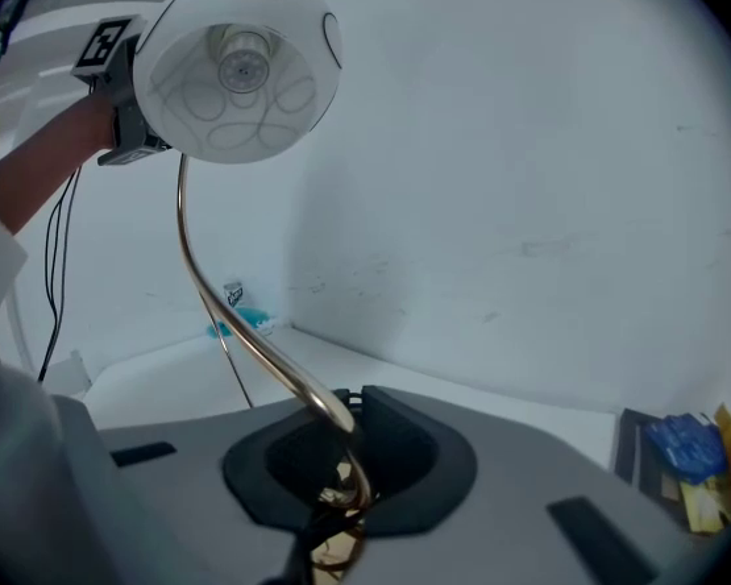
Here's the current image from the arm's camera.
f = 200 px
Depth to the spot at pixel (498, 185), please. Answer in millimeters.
~186 millimeters
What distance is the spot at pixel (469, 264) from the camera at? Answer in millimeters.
~229 millimeters
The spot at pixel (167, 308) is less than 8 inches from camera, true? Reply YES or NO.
NO
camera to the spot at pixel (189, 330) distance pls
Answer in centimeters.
~50.1 centimeters
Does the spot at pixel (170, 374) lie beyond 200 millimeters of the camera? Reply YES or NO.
YES
